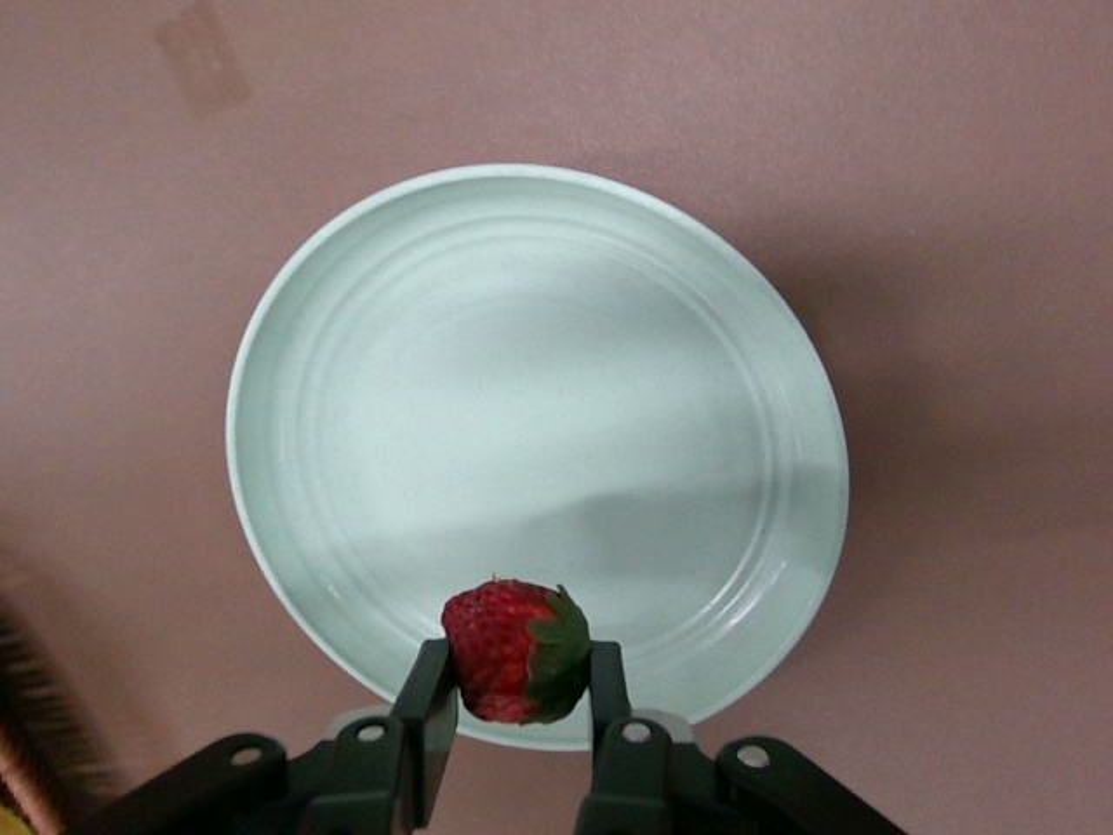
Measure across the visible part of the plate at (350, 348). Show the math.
Physical span: about 19.0 cm
Edge pixels: (226, 415), (847, 460)
Span in pixels = sqrt((847 - 226)^2 + (460 - 415)^2) = 623 px
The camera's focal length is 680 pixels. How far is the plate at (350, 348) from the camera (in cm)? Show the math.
Distance = focal length * physical span / span in pixels = 680 * 19.0 / 623 = 20.7 cm
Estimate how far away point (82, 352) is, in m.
0.25
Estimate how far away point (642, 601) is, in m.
0.24
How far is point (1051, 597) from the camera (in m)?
0.22
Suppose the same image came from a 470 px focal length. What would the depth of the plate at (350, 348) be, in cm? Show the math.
Distance = focal length * physical span / span in pixels = 470 * 19.0 / 623 = 14.3 cm
